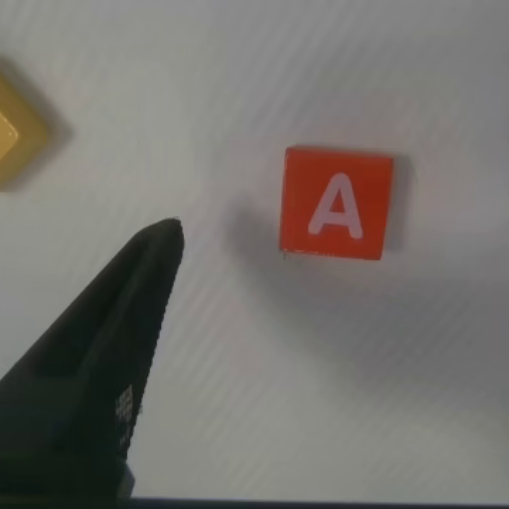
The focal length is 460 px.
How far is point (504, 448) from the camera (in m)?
0.166
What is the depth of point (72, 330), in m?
0.086
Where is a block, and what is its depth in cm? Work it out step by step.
Position in the image: (337, 202)
Edge pixels: (282, 198), (387, 208)
Span in the image = sqrt((387 - 282)^2 + (208 - 198)^2) = 105 px
Real span: about 3.0 cm
Distance from the camera = focal length * real span / span in the image = 460 * 3.0 / 105 = 13.1 cm
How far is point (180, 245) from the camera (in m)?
0.125
